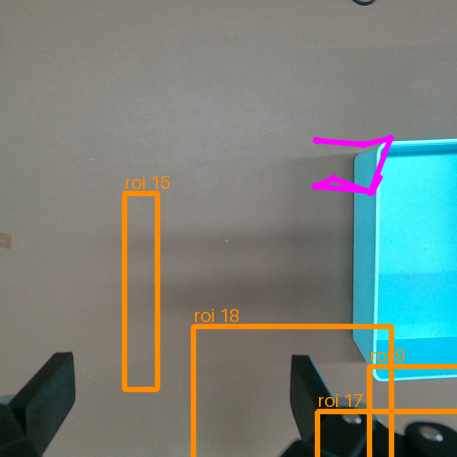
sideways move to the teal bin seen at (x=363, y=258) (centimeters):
23 right
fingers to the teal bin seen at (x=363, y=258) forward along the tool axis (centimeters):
36
